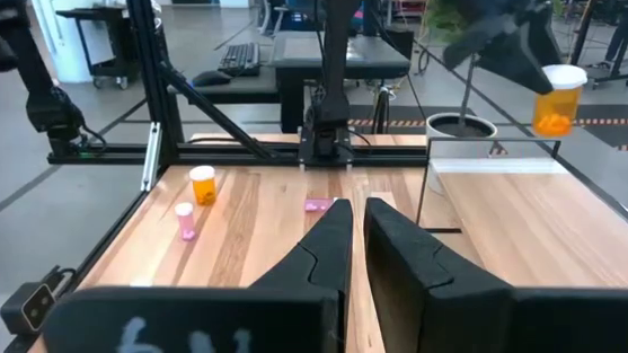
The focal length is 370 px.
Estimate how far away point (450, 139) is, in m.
0.565
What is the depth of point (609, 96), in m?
3.808
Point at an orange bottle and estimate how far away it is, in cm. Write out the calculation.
Position in the image: (556, 96)
Endpoints: (549, 137), (567, 64)
Size in the image = √((567 - 549)² + (137 - 64)²) = 75 px
Real size ≈ 7.7 cm
Depth = focal length · real size / size in the image = 370 · 7.7 / 75 = 38.0 cm
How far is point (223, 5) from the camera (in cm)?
505.8
